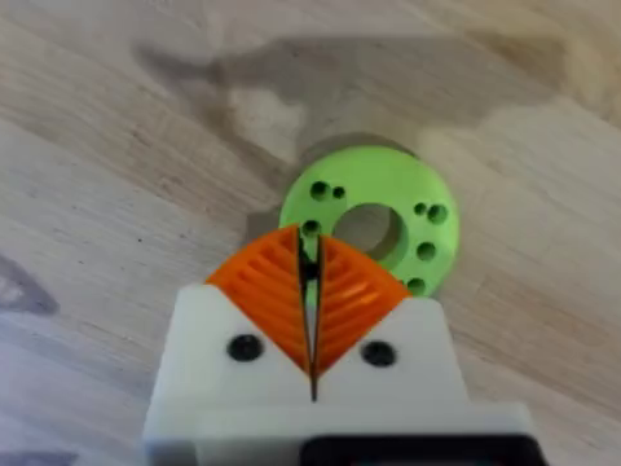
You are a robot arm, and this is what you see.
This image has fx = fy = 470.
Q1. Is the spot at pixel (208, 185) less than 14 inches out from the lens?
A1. yes

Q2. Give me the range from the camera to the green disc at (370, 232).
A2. About 9.7 inches.

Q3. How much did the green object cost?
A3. Can't tell from the photo.

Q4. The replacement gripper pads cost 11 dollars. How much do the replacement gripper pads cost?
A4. 11 dollars

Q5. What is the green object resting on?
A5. A wooden surface.

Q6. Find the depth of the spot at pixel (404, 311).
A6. Estimated at 6.2 inches.

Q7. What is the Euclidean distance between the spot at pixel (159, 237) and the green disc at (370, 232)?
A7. Somewhere around 4.3 inches.

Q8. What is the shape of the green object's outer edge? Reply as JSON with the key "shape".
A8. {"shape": "round"}

